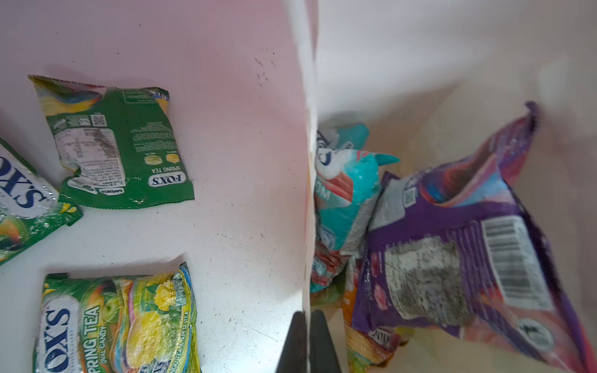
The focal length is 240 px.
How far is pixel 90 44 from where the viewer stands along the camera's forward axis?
12.80 inches

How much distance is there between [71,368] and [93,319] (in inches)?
1.69

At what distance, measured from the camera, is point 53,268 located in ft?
0.868

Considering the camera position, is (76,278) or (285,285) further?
(285,285)

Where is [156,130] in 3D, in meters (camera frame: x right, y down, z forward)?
(-0.178, -0.065, 0.306)

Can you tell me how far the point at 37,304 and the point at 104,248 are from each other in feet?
0.237

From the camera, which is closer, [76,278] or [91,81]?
[76,278]

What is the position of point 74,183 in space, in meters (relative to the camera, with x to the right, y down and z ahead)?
(-0.243, -0.003, 0.265)

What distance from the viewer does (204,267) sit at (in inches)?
12.76

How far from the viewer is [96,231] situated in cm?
28.6

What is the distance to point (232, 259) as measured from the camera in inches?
13.40

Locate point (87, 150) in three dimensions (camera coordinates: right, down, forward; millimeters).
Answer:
(-222, -35, 257)

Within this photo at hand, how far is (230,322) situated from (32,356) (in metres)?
0.187

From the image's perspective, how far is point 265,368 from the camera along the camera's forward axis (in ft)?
1.082

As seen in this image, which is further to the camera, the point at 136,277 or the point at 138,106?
the point at 138,106

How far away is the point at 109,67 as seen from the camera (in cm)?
32.8

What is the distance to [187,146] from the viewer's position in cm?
34.7

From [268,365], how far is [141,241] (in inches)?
9.07

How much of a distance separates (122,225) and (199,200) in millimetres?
92

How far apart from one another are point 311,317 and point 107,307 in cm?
27.1

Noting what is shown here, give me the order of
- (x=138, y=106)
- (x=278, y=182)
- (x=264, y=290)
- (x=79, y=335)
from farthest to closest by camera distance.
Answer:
(x=278, y=182), (x=264, y=290), (x=138, y=106), (x=79, y=335)

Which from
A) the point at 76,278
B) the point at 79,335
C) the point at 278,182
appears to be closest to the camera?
the point at 79,335

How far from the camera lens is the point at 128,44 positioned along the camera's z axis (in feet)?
1.130
